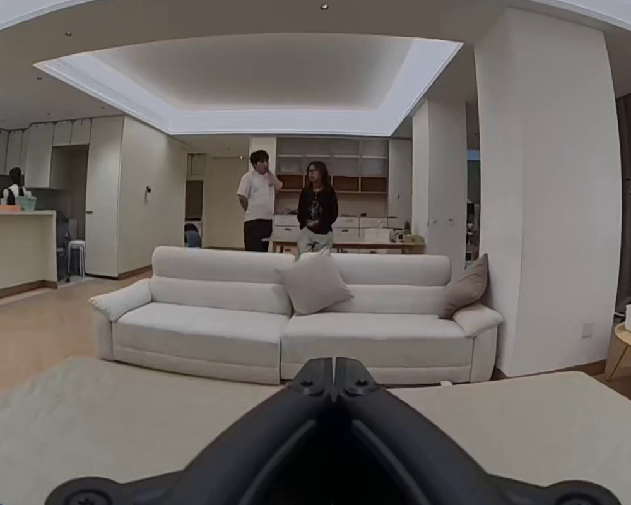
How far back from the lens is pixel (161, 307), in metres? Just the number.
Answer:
2.479
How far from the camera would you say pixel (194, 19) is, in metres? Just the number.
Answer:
1.986
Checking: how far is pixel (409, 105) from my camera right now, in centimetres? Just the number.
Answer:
401.4
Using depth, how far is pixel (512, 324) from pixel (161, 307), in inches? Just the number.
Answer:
92.0
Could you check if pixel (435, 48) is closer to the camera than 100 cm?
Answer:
Nope.
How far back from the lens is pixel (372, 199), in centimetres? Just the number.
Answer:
577.4
